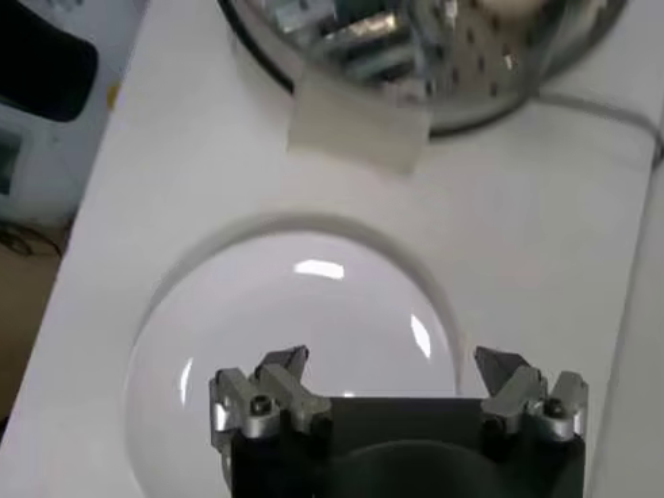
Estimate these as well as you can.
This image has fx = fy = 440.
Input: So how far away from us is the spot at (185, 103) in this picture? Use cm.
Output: ~45.4 cm
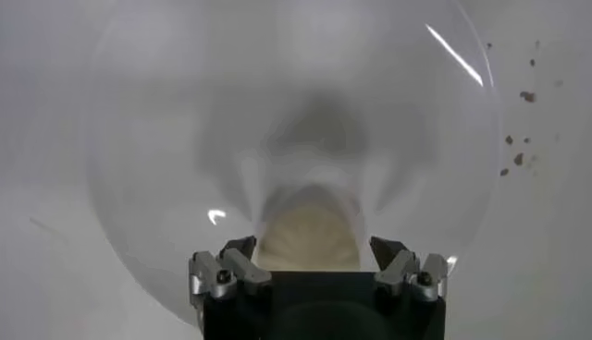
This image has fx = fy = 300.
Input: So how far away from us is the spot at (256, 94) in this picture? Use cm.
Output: ~23.9 cm
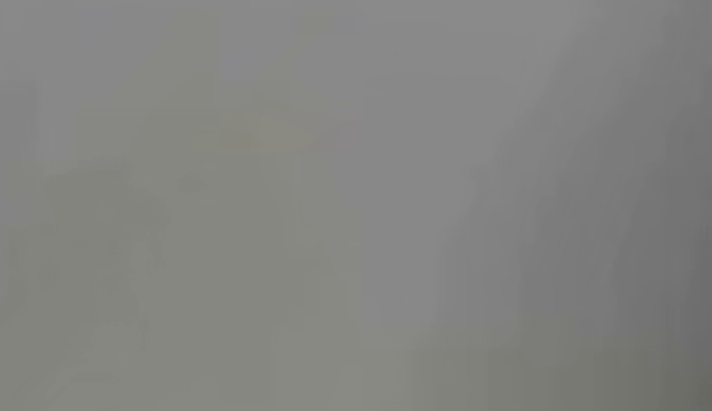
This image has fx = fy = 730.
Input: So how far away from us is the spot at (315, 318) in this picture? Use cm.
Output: ~66.7 cm
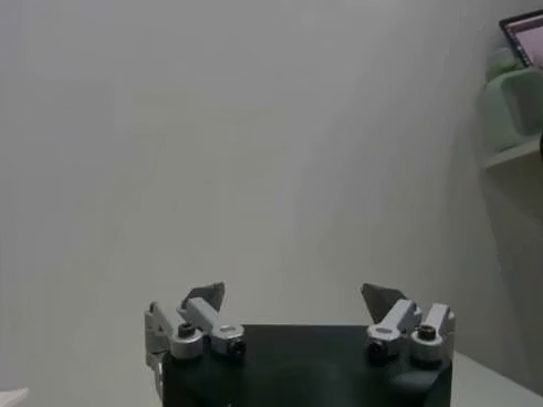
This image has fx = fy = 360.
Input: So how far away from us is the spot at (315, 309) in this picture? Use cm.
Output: ~66.0 cm
